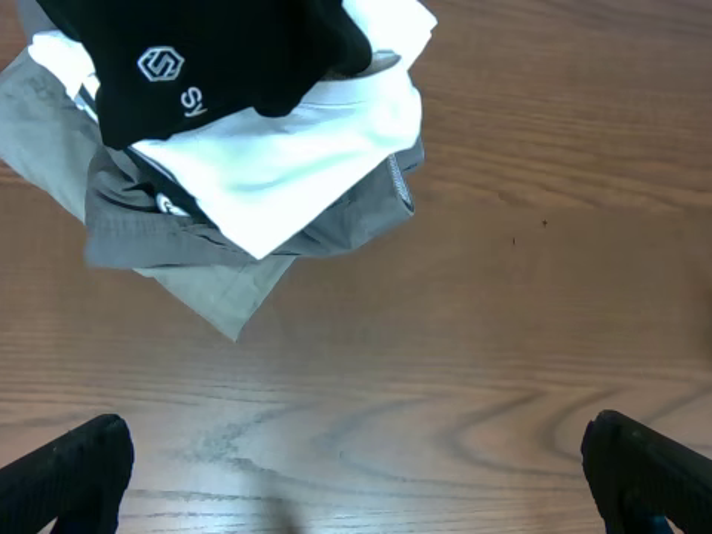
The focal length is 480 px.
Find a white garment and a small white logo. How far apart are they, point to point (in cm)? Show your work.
White garment: pixel (264, 169), depth ≈ 31.8 cm
Small white logo: pixel (159, 61), depth ≈ 24.9 cm
Offset in the image plane ≈ 6.0 cm
Depth offset = 31.8 - 24.9 = 6.9 cm
Distance = √(offset in the image plane² + depth offset²) = √(6.0² + 6.9²) = 9.1 cm
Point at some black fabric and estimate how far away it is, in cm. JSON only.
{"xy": [258, 46], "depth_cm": 26.8}
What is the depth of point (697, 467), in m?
0.07
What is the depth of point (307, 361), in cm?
42.1
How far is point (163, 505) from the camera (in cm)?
39.2
